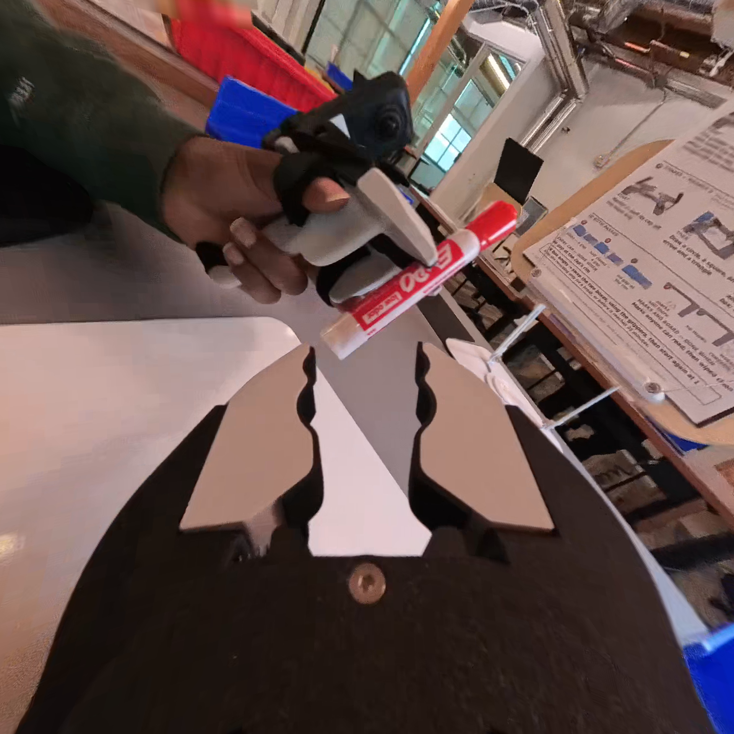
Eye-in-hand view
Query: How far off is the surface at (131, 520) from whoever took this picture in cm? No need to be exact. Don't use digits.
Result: Six centimetres
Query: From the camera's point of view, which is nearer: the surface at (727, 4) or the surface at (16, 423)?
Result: The surface at (16, 423)
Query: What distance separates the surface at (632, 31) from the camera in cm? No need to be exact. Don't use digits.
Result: Three hundred twenty centimetres
